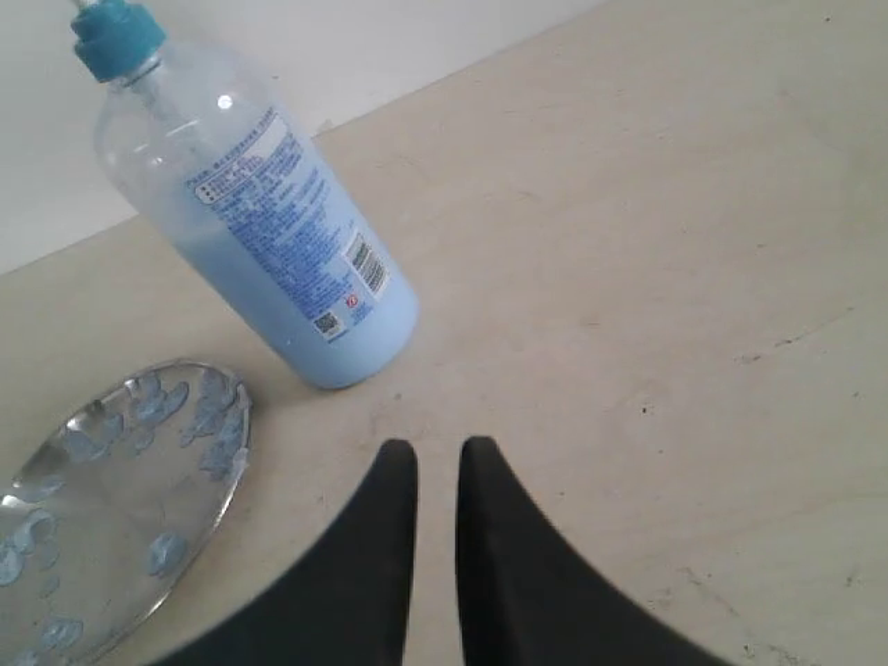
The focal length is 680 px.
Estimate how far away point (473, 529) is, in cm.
9.6
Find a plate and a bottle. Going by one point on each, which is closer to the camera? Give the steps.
Plate: at (97, 486), depth ≈ 43.8 cm
Bottle: at (285, 250), depth ≈ 33.0 cm
Compare the depths: 33.0 < 43.8
Closer to the camera: bottle
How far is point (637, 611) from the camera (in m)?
0.07
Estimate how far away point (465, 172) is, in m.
0.50
